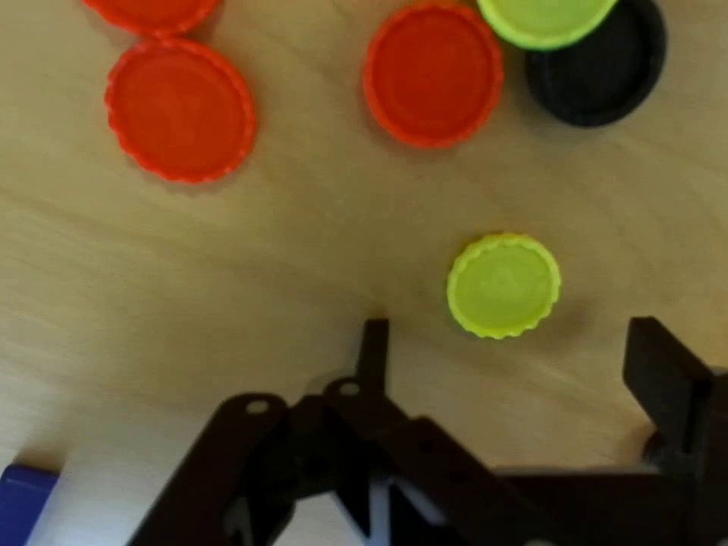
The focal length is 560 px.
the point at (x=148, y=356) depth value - 17 centimetres
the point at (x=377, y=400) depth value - 11 centimetres
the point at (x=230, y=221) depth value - 15 centimetres
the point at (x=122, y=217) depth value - 15 centimetres
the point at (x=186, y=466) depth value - 10 centimetres
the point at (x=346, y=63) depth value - 13 centimetres
